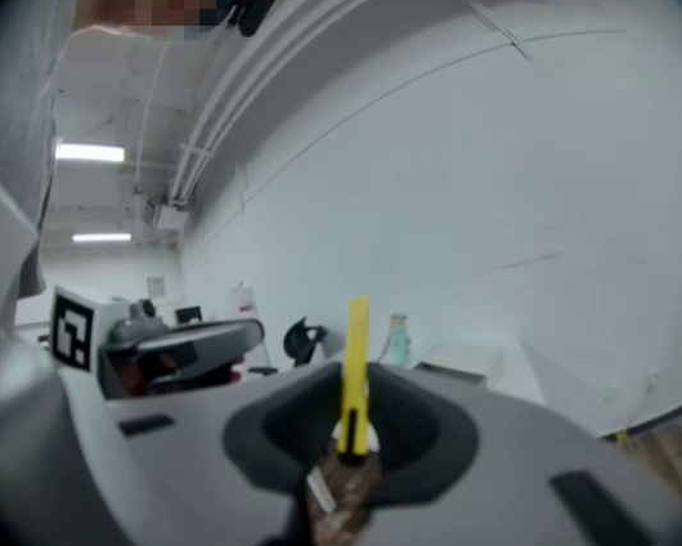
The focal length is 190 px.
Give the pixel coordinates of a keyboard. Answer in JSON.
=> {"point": null}
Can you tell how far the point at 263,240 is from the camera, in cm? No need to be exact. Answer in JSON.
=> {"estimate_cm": 159}
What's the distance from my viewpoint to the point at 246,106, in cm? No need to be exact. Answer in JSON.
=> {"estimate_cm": 114}
